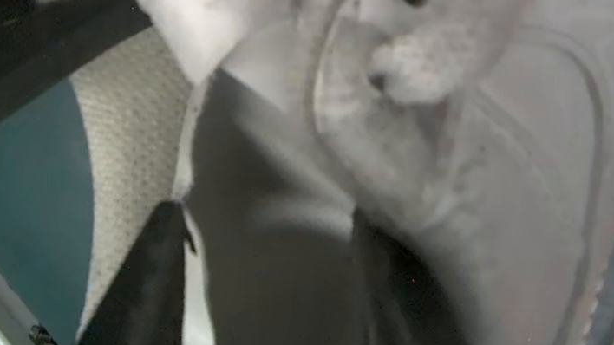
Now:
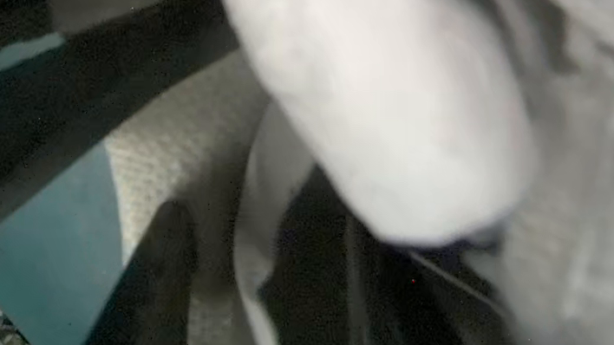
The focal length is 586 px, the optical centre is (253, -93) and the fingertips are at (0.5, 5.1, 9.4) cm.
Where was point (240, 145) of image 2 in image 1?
[180, 102]
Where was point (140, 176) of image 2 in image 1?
[102, 121]
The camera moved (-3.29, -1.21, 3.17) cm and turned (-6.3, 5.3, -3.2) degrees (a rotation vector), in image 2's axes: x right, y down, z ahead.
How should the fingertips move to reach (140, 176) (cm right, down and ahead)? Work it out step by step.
Same point in image 1: (102, 121)
Lens distortion: small
Corrected for the turn = (102, 121) rotated by (6.3, -5.3, 3.2) degrees = (39, 45)
Parallax in y = 45 - 176 = -131 px
Pixels from centre = 45 - (-93) = 138 px
Depth = (focal length · move down - pixels from centre · move ahead) / parallax = (586 · (-1.21) - 138 · 3.17) / (-131) = (-709.06 - 437.46) / (-131) = -1146.52 / (-131) = 8.8 cm
Right of the camera ≈ -1.7 cm
Down from the camera ≈ 3.8 cm
Offset = (right, down, depth) - fingertips = (-1.7, 3.8, 8.8) - (0.5, 5.1, 9.4) = (-2.2, -1.3, -0.6) cm
Would closing now pinch that exact spot? maybe
